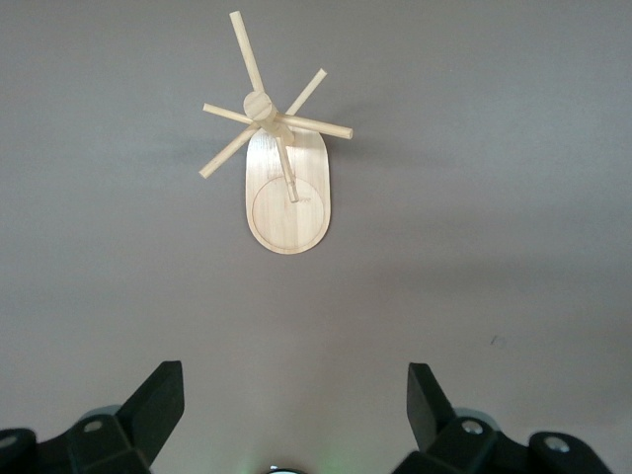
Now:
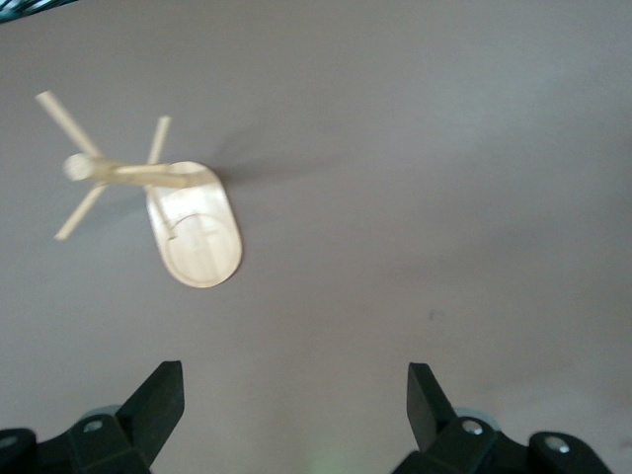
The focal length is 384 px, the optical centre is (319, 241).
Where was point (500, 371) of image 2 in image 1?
[540, 410]
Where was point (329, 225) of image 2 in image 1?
[422, 225]
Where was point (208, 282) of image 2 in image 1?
[285, 249]
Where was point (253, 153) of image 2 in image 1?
[368, 130]
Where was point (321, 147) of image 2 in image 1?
[439, 143]
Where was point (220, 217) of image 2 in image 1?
[317, 186]
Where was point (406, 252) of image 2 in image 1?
[489, 272]
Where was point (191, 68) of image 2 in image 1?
[330, 22]
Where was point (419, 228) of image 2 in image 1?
[509, 252]
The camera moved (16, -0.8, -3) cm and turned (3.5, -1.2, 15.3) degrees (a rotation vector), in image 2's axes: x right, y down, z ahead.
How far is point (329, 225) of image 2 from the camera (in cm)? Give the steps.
In image 1: (422, 225)
Lens distortion: small
Corrected for the turn = (422, 225) rotated by (-3.5, 1.2, -15.3) degrees = (425, 220)
Shift in x = 425 - 329 = 96 px
Pixels from centre = 425 - 319 = 106 px
Depth = (focal length * move right - pixels from centre * move ahead) / shift = (384 * 16 - 106 * (-3)) / 96 = (6144 - (-318)) / 96 = 6462 / 96 = 67.3 cm
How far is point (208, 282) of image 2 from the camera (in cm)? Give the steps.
In image 1: (285, 249)
Lens distortion: small
Corrected for the turn = (285, 249) rotated by (-3.5, 1.2, -15.3) degrees = (299, 280)
Shift in x = 299 - 208 = 91 px
Pixels from centre = 299 - 319 = -20 px
Depth = (focal length * move right - pixels from centre * move ahead) / shift = (384 * 16 - (-20) * (-3)) / 91 = (6144 - 60) / 91 = 6084 / 91 = 66.9 cm
